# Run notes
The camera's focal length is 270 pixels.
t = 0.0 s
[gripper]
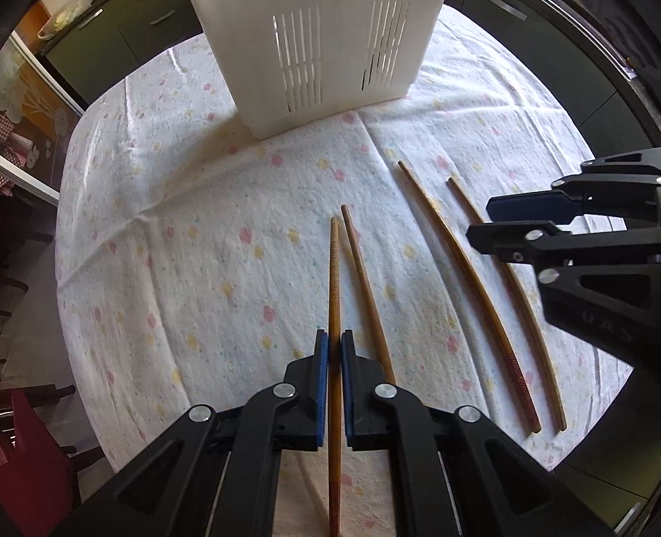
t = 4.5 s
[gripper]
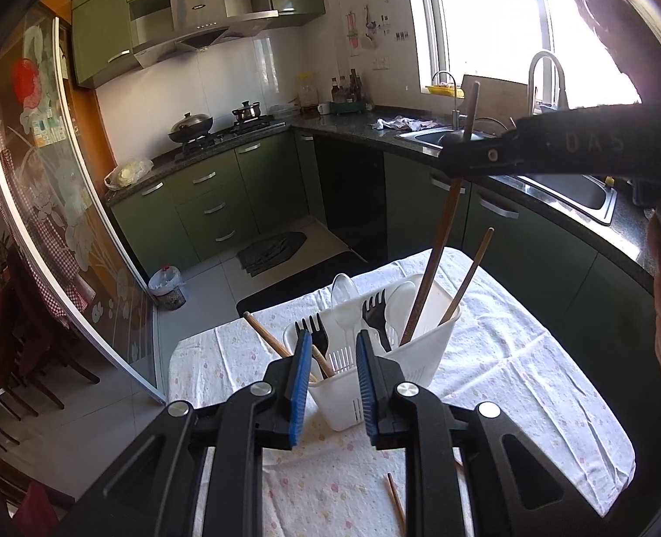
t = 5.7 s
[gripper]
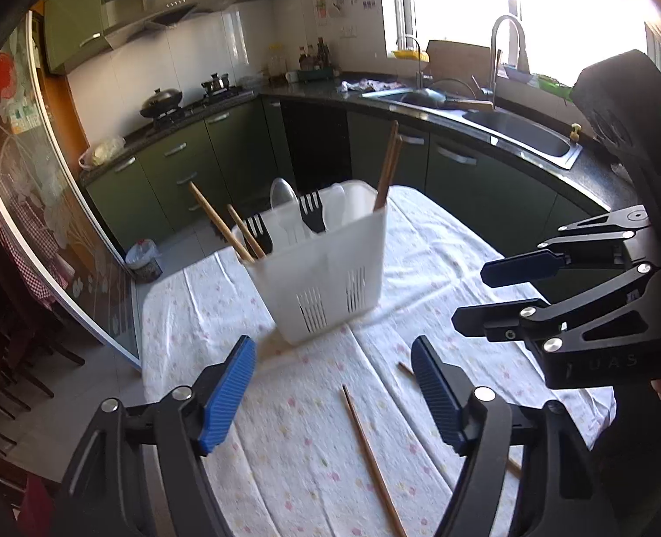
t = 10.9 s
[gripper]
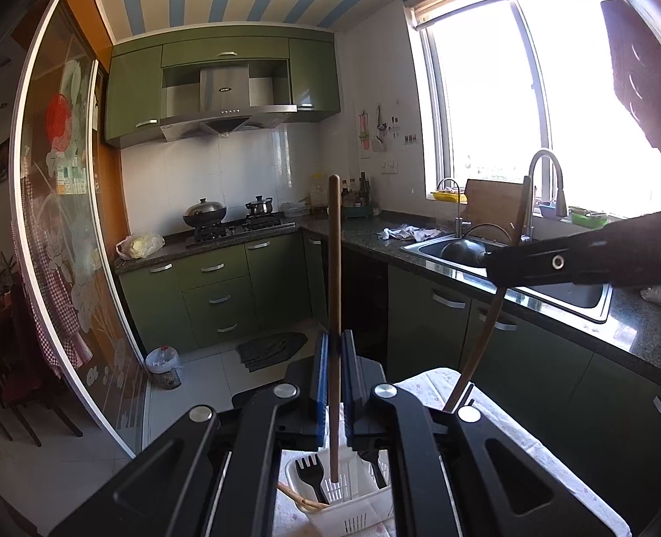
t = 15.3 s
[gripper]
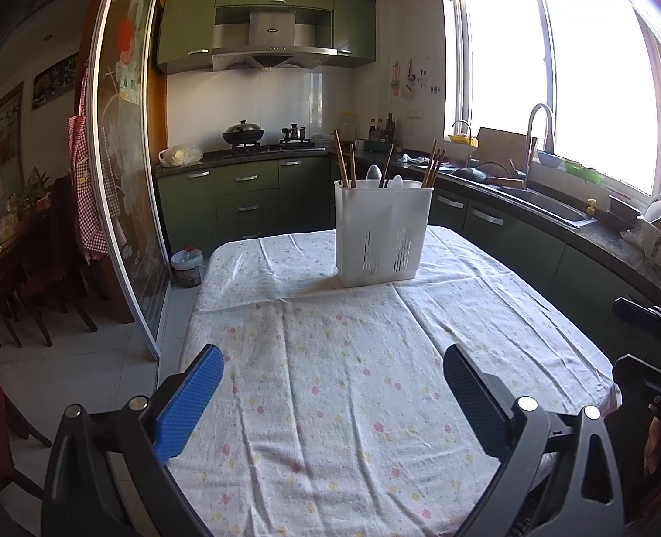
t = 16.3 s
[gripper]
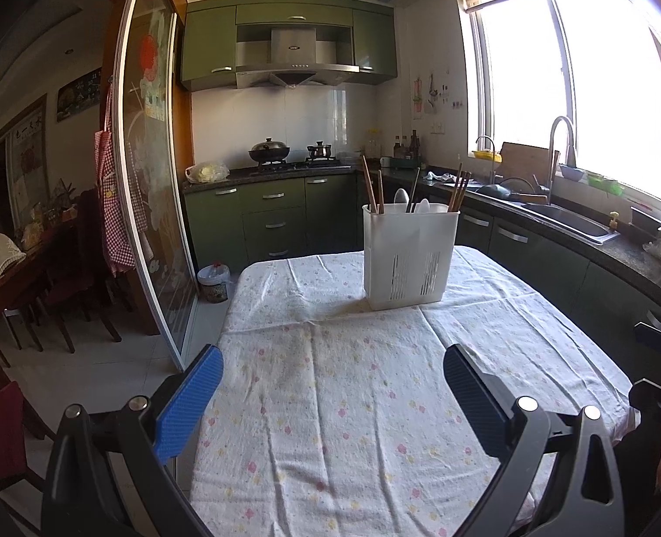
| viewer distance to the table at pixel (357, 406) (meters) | 0.262 |
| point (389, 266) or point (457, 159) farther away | point (457, 159) |
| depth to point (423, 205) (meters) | 0.408 |
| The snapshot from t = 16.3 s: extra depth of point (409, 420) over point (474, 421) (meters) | 0.163 |
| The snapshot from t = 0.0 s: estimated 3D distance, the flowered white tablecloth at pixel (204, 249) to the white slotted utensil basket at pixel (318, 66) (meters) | 0.134 |
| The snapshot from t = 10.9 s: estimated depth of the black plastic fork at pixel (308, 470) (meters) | 0.210 |
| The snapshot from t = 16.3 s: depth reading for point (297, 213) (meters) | 1.961 |
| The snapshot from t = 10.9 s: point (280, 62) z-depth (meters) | 1.587 |
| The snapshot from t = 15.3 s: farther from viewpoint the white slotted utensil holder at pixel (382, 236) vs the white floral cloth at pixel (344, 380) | white slotted utensil holder |
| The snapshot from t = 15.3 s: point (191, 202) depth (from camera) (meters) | 1.666 |
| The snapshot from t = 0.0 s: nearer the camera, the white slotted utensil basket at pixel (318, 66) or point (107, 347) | white slotted utensil basket at pixel (318, 66) |
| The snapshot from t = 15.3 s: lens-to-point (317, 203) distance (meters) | 2.066 |
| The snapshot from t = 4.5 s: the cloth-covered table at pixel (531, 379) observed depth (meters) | 0.276 |
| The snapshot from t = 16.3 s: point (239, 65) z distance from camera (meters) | 1.765 |
